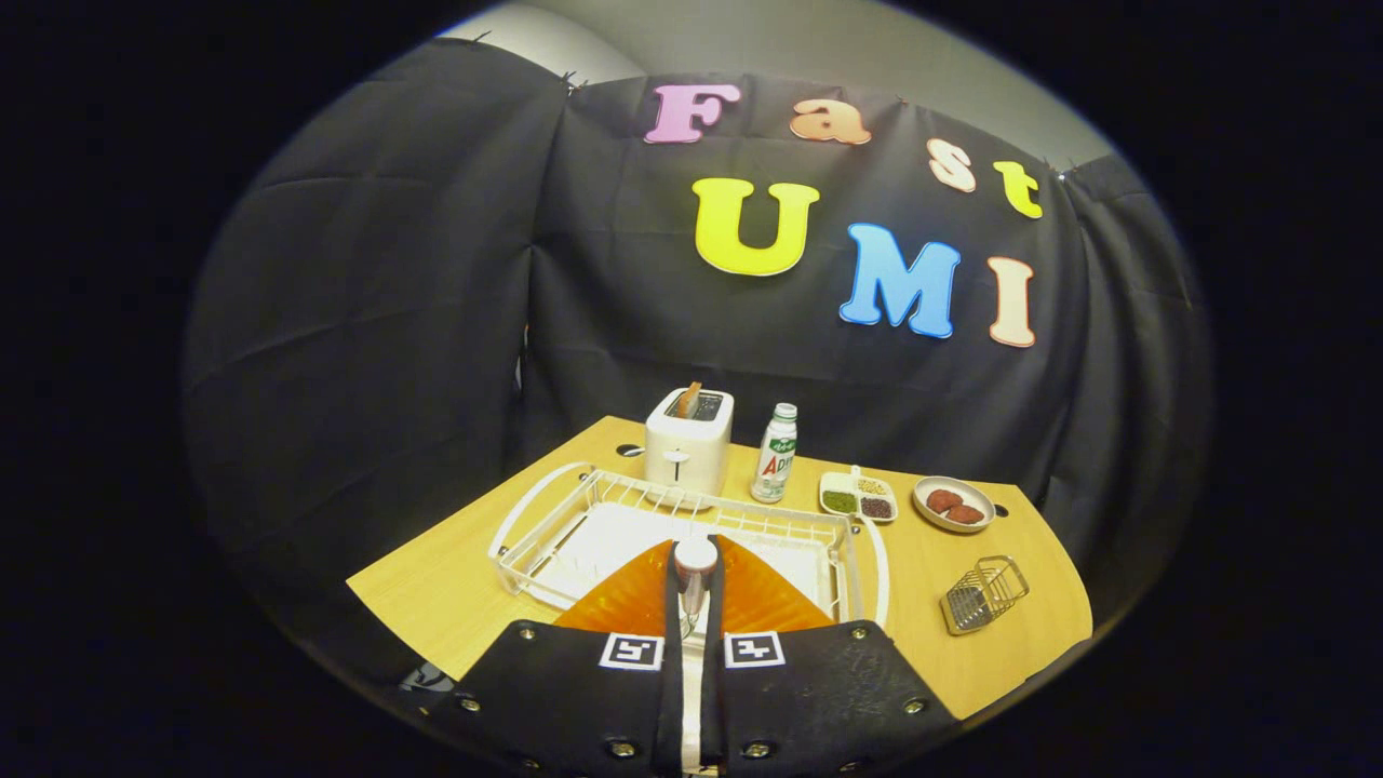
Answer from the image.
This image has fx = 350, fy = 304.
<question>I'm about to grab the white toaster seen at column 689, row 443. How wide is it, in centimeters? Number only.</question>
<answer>12.1</answer>
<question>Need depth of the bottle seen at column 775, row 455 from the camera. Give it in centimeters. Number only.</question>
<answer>53.7</answer>
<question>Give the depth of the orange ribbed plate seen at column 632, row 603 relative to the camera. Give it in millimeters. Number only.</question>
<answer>90</answer>
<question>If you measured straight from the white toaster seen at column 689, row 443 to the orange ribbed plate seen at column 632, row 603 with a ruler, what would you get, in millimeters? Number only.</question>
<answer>398</answer>
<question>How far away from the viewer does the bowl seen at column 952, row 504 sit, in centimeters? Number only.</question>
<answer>53.1</answer>
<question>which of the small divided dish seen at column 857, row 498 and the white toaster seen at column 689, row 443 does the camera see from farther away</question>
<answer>small divided dish</answer>
